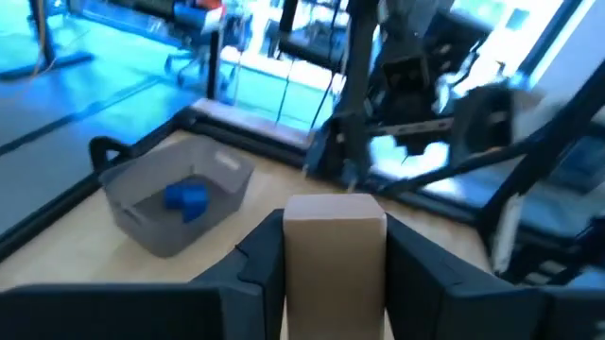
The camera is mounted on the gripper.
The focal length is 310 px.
- which is nearer, point (482, 314) or the pale tan wood block
Write "NOT_FOUND" for anything that's not in the picture.
- Point (482, 314).
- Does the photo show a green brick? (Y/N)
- N.
- what's the real distance point (74, 196) to the dark grey bin at (170, 204)
Write "NOT_FOUND" for anything that's not in the picture.
- 14.4 centimetres.
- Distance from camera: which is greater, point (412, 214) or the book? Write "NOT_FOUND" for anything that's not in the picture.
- NOT_FOUND
- Between point (357, 41) and point (281, 297), which is at greater depth?
- Point (357, 41).
- does point (511, 106) sit closer to the lens than point (558, 225) does
(Y/N)
- Y.
